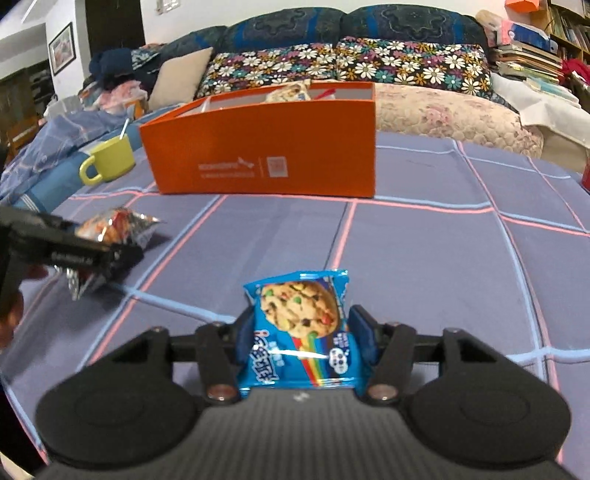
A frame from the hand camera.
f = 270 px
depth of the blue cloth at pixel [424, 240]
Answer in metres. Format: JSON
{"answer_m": 0.218}
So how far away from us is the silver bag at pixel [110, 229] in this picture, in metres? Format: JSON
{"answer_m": 0.200}
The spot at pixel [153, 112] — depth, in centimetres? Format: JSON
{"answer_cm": 116.5}
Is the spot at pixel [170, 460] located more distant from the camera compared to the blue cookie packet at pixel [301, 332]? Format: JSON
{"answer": false}
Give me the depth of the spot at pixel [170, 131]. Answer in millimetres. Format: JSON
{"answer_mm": 273}
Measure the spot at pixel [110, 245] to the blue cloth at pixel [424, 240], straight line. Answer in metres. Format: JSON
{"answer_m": 0.262}
